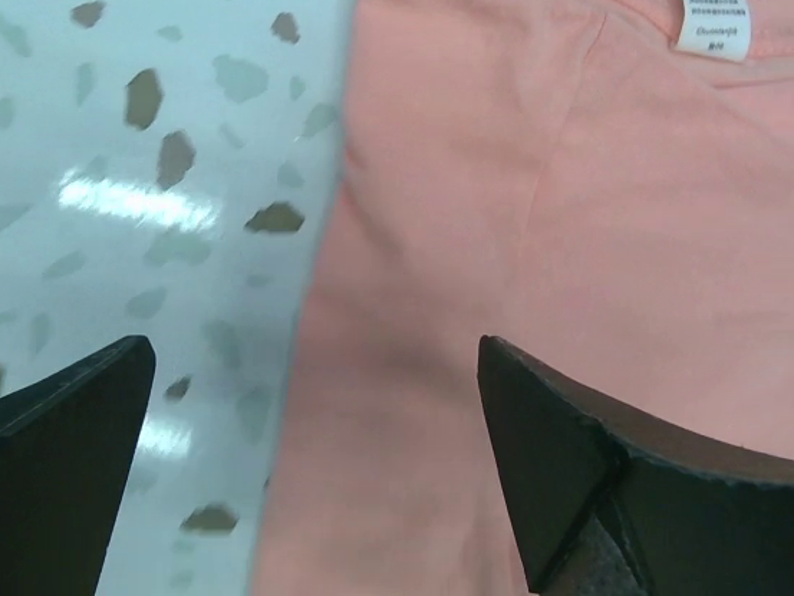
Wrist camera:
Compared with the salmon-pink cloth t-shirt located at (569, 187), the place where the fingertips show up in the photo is lower.
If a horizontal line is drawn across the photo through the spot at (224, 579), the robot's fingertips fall above it.
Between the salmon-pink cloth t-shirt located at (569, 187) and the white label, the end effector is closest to the salmon-pink cloth t-shirt.
